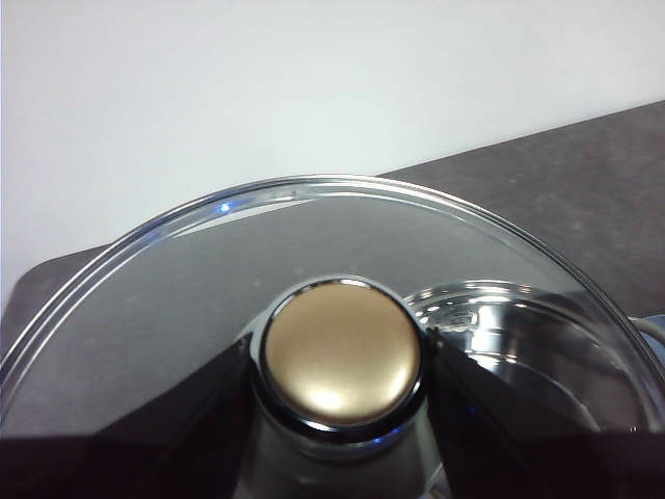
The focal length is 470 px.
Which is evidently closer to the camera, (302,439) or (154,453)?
(154,453)

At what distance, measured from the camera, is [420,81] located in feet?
2.697

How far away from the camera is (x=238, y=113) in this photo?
76.3 centimetres

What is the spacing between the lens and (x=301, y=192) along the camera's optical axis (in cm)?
21.4

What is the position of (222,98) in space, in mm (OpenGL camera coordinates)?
(-184, 238, -742)

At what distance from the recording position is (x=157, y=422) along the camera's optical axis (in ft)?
0.275

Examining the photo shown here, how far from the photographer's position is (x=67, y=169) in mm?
733

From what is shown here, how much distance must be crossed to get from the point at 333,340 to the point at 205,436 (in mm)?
32

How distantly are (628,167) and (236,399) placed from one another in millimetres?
905

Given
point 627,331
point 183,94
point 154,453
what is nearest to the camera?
point 154,453

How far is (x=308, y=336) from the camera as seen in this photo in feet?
0.346

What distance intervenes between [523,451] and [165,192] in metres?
0.808

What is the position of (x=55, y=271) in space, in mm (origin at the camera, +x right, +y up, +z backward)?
(-484, -37, -807)

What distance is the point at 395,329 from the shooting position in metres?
0.108

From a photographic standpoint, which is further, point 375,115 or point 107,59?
point 375,115

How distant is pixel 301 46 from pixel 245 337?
0.699 m

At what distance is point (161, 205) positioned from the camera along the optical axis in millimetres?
812

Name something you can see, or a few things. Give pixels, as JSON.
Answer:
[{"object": "lid", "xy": [311, 261]}]
